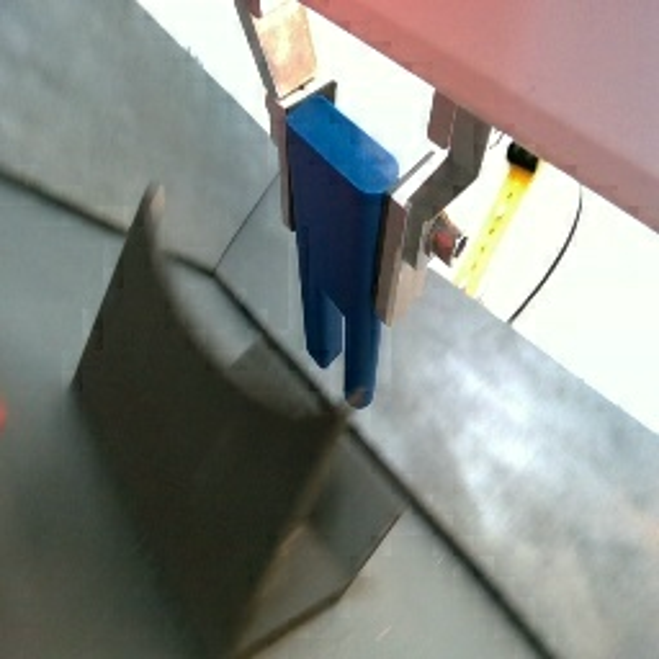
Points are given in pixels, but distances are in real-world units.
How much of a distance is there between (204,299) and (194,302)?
2.6 centimetres

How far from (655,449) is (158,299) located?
400 millimetres

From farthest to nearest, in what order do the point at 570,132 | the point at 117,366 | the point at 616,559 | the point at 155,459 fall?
1. the point at 616,559
2. the point at 117,366
3. the point at 155,459
4. the point at 570,132

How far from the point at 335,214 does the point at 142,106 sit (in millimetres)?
377

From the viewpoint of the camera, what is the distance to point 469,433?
0.346 metres

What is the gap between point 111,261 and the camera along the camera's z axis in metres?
0.324

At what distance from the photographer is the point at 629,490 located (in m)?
0.316

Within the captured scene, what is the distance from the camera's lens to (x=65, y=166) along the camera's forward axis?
341 mm

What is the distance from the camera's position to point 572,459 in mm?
332

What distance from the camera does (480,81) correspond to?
0.228ft

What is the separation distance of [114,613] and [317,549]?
0.301 ft

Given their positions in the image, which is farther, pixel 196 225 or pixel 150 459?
pixel 196 225

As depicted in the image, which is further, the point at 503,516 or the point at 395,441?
the point at 395,441

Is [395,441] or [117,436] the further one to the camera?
[395,441]

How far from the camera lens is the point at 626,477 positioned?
32.3 cm

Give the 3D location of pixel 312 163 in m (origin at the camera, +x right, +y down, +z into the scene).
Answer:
(-0.003, -0.038, 0.122)

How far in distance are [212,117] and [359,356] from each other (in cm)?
42.6

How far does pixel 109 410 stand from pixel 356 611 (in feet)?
0.411

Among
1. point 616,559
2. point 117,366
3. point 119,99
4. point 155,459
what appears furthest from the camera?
point 119,99

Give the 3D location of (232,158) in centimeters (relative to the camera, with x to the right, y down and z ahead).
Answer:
(-11.5, -16.9, 52.2)

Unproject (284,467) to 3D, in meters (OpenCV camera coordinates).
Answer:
(-0.011, 0.029, 0.115)

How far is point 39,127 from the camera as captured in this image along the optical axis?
1.071 feet

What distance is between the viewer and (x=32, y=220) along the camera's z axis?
0.946ft
